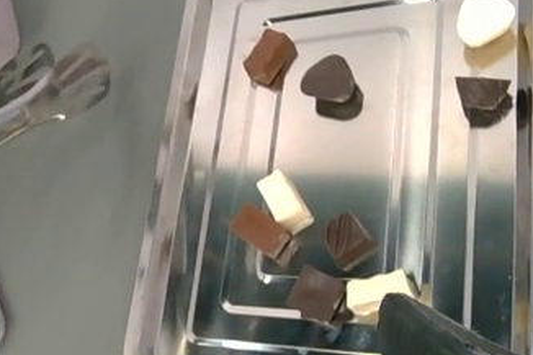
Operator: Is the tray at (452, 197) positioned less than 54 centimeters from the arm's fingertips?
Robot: yes
